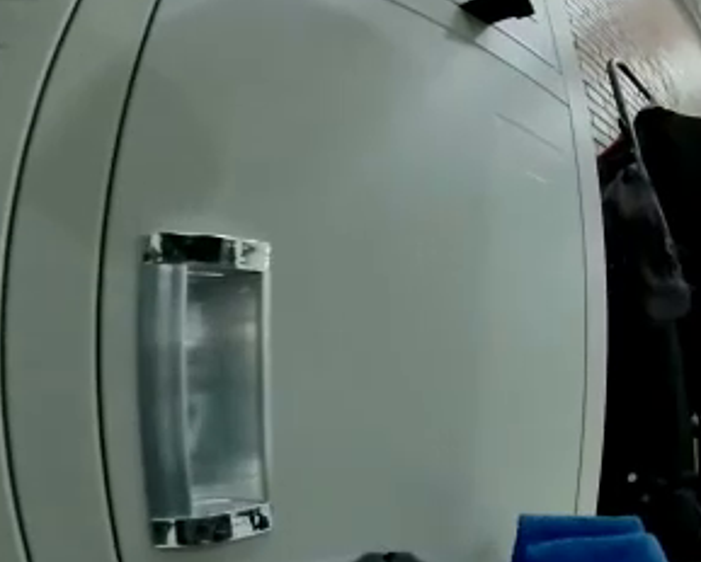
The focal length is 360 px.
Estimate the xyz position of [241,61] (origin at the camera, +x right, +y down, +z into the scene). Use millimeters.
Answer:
(-44, -91, 146)

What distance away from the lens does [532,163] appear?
216 mm

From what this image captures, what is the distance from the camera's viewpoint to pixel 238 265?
0.131 metres

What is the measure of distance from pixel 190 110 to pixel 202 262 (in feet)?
0.193

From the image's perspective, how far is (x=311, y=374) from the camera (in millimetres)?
134

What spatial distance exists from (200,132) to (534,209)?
17.9 cm

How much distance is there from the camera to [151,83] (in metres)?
0.130

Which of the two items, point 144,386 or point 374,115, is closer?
point 144,386

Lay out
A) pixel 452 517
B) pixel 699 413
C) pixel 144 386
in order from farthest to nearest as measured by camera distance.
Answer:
pixel 699 413 > pixel 452 517 > pixel 144 386

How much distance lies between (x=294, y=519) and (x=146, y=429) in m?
0.064

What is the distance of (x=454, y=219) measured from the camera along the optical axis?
0.178 metres

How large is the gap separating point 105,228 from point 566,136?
277 mm

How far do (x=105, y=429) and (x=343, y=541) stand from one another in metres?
0.100

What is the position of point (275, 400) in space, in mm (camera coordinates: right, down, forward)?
(-28, 42, 126)

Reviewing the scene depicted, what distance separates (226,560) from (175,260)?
10.9 centimetres

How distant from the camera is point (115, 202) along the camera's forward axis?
0.386 ft

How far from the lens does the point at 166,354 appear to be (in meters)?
0.115

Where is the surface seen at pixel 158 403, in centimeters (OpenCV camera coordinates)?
(-6.4, 3.7, 11.0)

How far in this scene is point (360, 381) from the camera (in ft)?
0.464

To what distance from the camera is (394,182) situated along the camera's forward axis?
16.6cm

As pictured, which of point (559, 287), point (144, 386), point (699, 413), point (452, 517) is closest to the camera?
point (144, 386)

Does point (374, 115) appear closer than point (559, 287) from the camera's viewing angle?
Yes

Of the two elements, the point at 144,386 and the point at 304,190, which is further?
the point at 304,190
